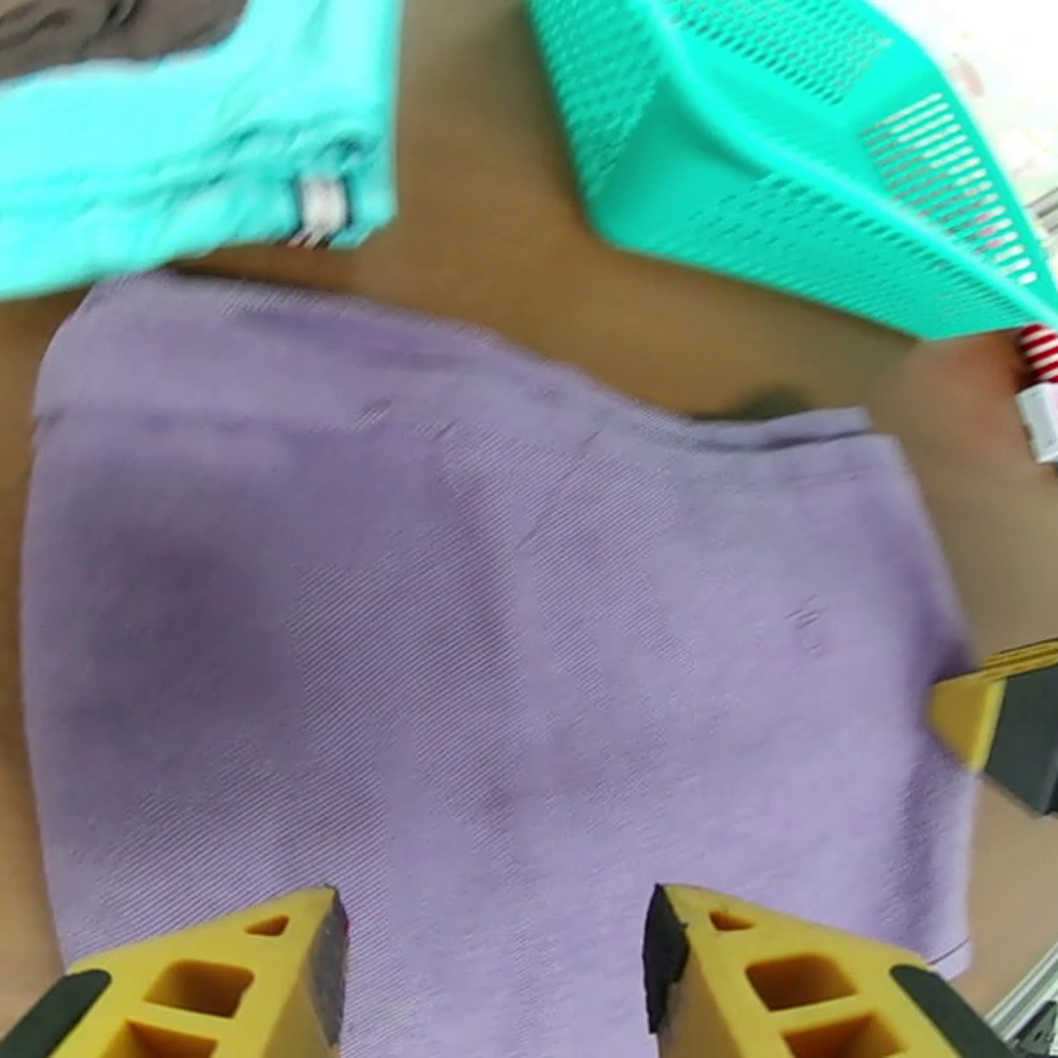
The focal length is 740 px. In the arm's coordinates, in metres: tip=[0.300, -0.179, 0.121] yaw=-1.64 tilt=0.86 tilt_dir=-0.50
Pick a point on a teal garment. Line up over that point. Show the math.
Teal garment: at (46, 181)
Spot straight below the gripper: (349, 832)
Offset right in the image ≈ -0.114 m
Offset up in the image ≈ 0.168 m
Image right, in the arm's axes = (cos(yaw), sin(yaw)) = (cos(-1.64), sin(-1.64)) = (-0.069, -0.998)
Image up, in the arm's axes = (-sin(yaw), cos(yaw)) = (0.998, -0.069)
Move = offset right × image right + offset up × image up = -0.114 × (-0.069, -0.998) + 0.168 × (0.998, -0.069) = (0.176, 0.102) m
Target = tip + move = (0.300, -0.179) + (0.176, 0.102) = (0.476, -0.077) m
Length of the move = √(0.176² + 0.102²) = 0.203 m
Lined up to begin with (within 0.02 m)? 0.203 ≥ 0.02, so no
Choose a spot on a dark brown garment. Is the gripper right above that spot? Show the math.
Dark brown garment: at (46, 30)
Spot straight below the gripper: (349, 832)
Offset right in the image ≈ -0.136 m
Offset up in the image ≈ 0.215 m
Image right, in the arm's axes = (cos(yaw), sin(yaw)) = (cos(-1.64), sin(-1.64)) = (-0.069, -0.998)
Image up, in the arm's axes = (-sin(yaw), cos(yaw)) = (0.998, -0.069)
Move = offset right × image right + offset up × image up = -0.136 × (-0.069, -0.998) + 0.215 × (0.998, -0.069) = (0.224, 0.121) m
Target = tip + move = (0.300, -0.179) + (0.224, 0.121) = (0.524, -0.058) m
Length of the move = √(0.224² + 0.121²) = 0.255 m
Lined up (within 0.02 m)? 0.255 ≥ 0.02, so no
